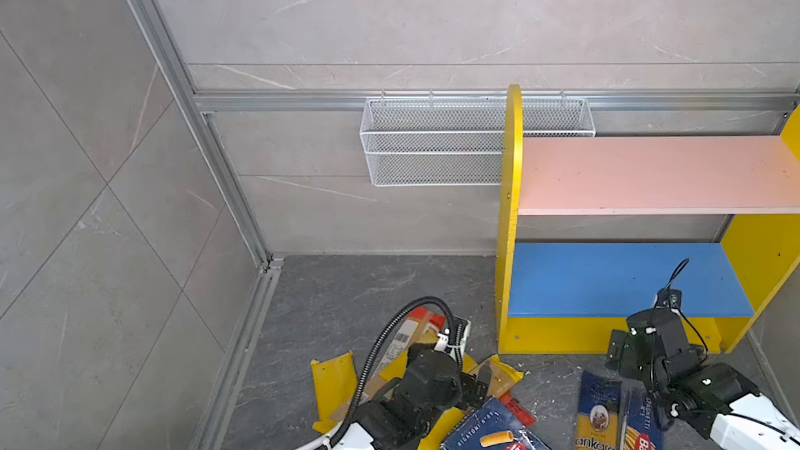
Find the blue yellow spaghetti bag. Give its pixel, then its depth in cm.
(596, 422), 90.9 cm
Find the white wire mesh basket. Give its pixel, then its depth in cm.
(438, 148), 89.8 cm
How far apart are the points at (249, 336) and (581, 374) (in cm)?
75.5
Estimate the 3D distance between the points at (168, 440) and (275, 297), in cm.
38.6
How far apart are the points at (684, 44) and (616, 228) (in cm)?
44.5
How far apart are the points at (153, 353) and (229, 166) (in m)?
0.446
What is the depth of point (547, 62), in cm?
89.1
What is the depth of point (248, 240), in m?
1.204
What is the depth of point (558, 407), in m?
0.960
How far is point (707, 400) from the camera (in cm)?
54.0
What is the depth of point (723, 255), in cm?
104.3
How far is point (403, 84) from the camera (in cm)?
92.3
